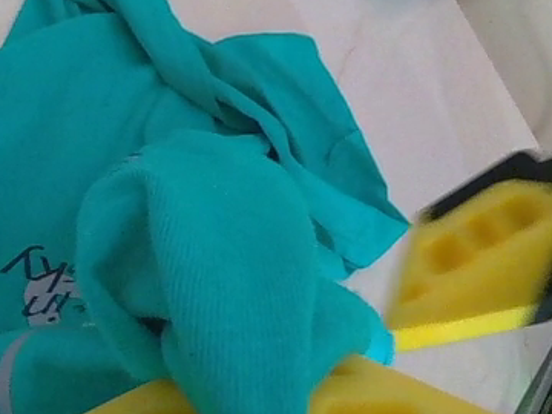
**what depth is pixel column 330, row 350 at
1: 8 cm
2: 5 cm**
1

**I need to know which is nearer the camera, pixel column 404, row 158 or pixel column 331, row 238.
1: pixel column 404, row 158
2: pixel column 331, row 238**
2

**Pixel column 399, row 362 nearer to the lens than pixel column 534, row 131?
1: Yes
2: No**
1

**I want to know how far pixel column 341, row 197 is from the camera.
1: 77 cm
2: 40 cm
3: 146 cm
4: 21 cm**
2

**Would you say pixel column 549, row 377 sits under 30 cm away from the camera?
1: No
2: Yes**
1

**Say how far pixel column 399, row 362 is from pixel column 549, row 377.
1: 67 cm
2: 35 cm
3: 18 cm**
3

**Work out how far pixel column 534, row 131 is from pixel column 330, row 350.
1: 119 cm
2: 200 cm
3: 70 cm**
3

